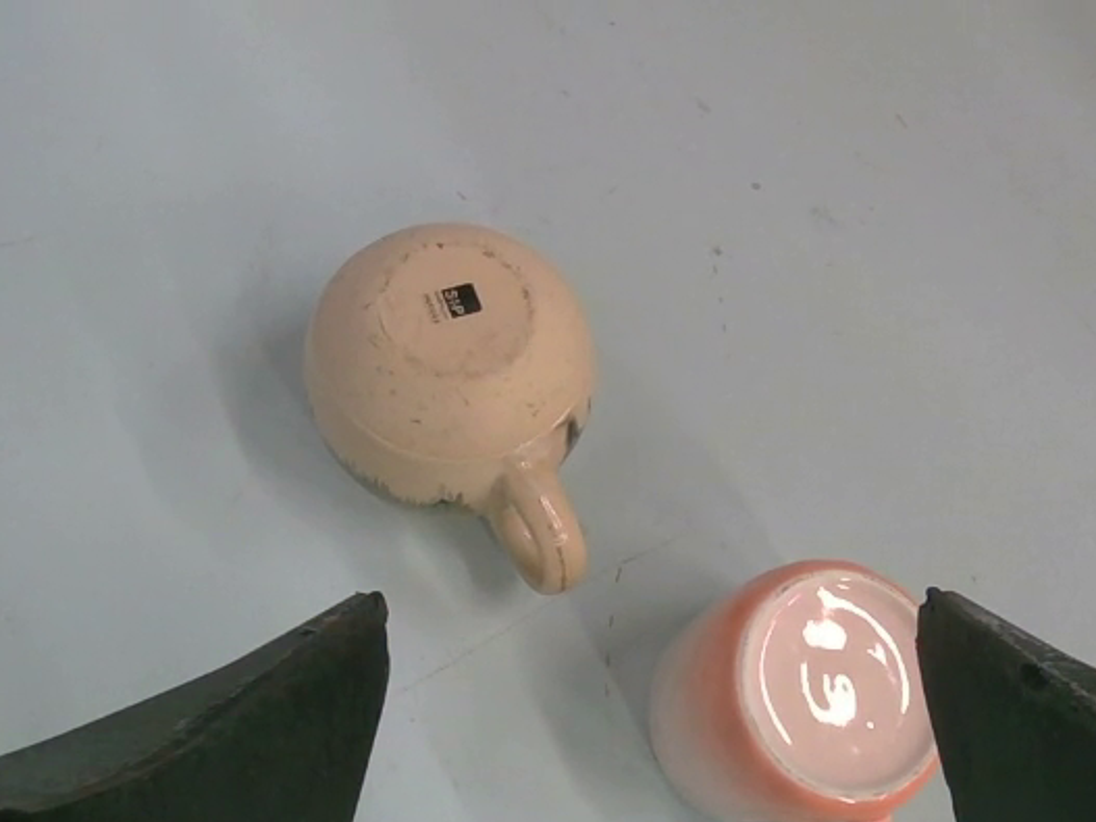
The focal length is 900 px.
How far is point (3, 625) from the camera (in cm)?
30.3
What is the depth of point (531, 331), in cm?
29.0
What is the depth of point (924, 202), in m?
0.469
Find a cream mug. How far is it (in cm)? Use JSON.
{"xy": [452, 354], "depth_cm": 28.0}
